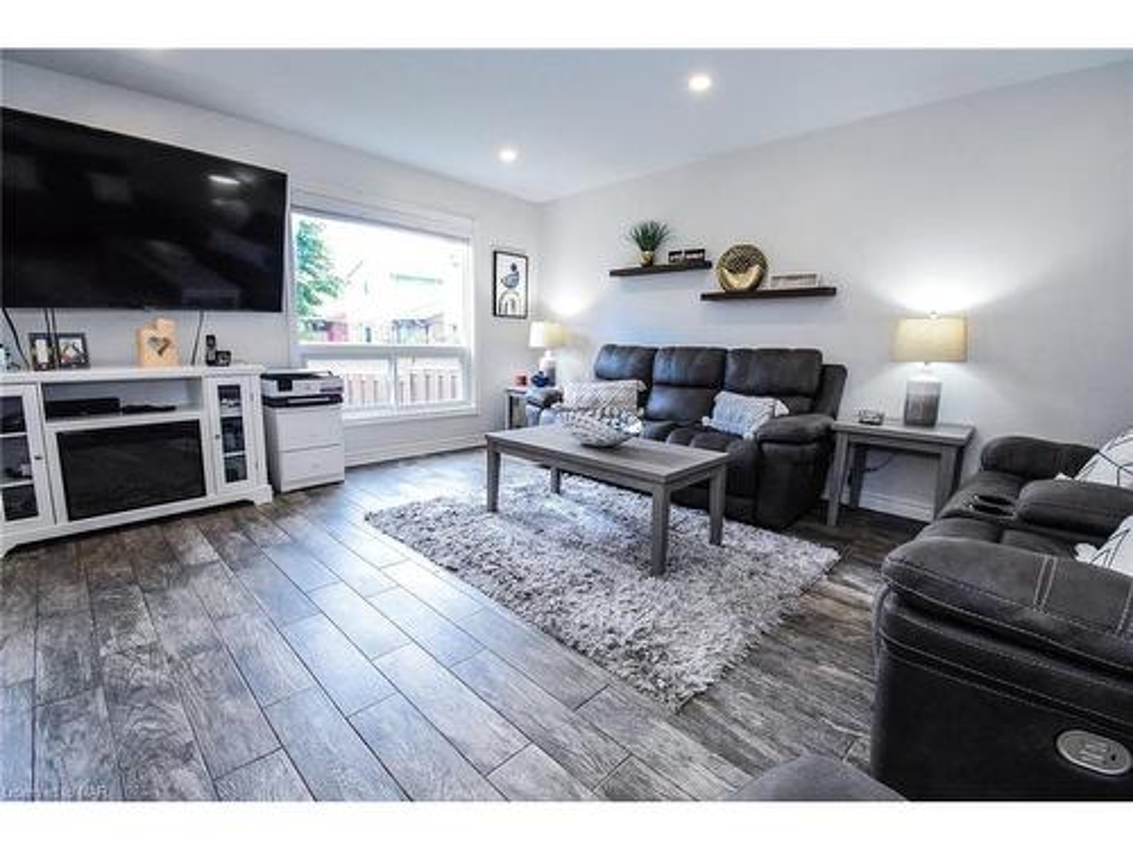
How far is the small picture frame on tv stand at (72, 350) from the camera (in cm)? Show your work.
Edges: (72, 332), (72, 369)
True size ≈ 19.4 cm
Size in the image = 369 − 332 = 37 px
Focal length ≈ 500 px
Distance = focal length × true size ÷ size in the image = 500 × 19.4 ÷ 37 = 262.2 cm
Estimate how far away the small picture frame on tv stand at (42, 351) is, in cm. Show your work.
Edges: (43, 332), (43, 370)
True size ≈ 19.5 cm
Size in the image = 370 − 332 = 38 px
Distance = focal length × true size ÷ size in the image = 500 × 19.5 ÷ 38 = 256.6 cm
